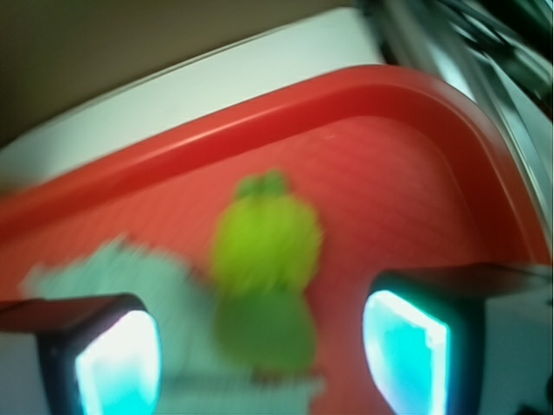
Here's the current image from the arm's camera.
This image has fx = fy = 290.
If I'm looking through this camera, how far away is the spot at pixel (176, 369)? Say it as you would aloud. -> eleven centimetres
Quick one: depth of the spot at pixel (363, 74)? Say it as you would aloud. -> twelve centimetres
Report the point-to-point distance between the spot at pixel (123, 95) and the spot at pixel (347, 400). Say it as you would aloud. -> nineteen centimetres
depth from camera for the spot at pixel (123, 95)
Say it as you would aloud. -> sixteen centimetres
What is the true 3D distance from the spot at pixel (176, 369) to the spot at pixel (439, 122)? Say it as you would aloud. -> sixteen centimetres
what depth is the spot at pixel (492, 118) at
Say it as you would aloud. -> twelve centimetres
